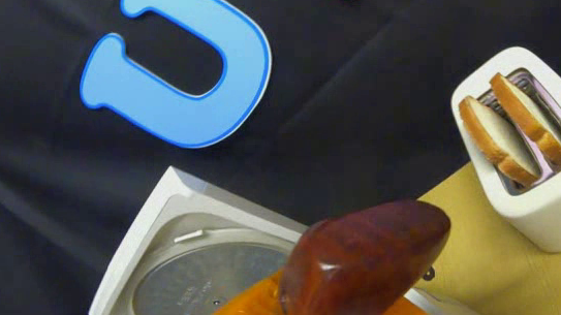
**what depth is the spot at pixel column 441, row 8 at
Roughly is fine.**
About 16 inches.

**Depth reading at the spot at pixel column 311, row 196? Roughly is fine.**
About 24 inches.

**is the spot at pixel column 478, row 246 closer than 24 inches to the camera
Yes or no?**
Yes.

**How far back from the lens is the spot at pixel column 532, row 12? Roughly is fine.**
About 15 inches.

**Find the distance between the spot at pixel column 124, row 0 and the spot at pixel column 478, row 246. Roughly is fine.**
About 27 inches.

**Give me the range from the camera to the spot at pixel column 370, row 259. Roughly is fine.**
About 3 inches.

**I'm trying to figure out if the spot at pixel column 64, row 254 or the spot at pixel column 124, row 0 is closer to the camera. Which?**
The spot at pixel column 124, row 0.

